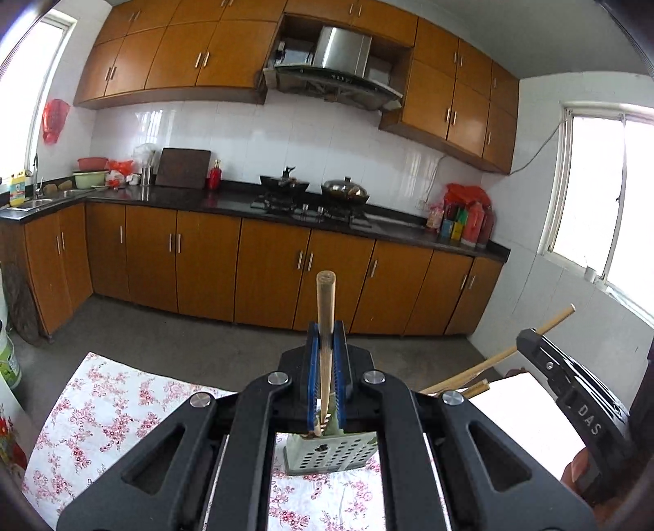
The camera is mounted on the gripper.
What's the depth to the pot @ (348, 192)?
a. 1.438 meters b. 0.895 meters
a
